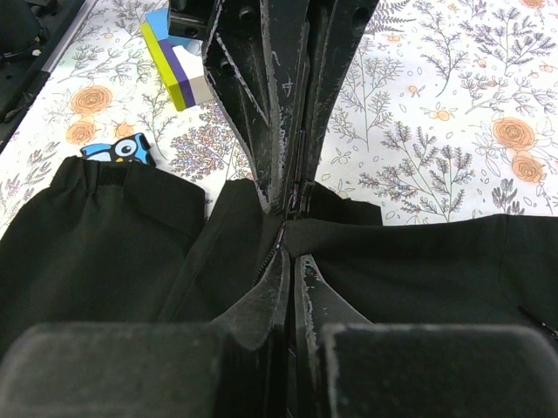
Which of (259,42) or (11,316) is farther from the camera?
(11,316)

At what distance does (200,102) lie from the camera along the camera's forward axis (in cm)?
36.6

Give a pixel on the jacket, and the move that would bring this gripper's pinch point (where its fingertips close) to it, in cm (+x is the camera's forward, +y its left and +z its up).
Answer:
(463, 279), offset (10.3, -12.1, -2.8)

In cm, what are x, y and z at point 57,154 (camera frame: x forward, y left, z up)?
(34.2, 19.6, 4.8)

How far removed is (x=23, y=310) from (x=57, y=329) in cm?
26.3

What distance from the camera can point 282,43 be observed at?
0.14 m

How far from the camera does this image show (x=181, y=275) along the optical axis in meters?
0.26

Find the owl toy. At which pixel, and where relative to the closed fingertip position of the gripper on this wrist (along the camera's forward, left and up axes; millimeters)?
[118,150], offset (171, 140, 69)

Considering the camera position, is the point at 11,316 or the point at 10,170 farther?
the point at 10,170

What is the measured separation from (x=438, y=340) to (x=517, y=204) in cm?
33.0

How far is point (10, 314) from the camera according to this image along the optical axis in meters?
0.25

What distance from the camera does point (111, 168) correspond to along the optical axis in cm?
28.3

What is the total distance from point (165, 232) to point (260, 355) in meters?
0.24

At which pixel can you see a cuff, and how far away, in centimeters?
(130, 187), 27.4 centimeters

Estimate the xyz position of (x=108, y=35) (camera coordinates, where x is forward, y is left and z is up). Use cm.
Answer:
(42.2, 18.7, 19.1)

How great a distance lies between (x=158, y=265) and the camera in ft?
0.86

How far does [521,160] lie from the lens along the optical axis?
326 millimetres

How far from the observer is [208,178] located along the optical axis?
32.6 centimetres

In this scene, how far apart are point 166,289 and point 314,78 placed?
174mm

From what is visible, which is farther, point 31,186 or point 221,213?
point 31,186
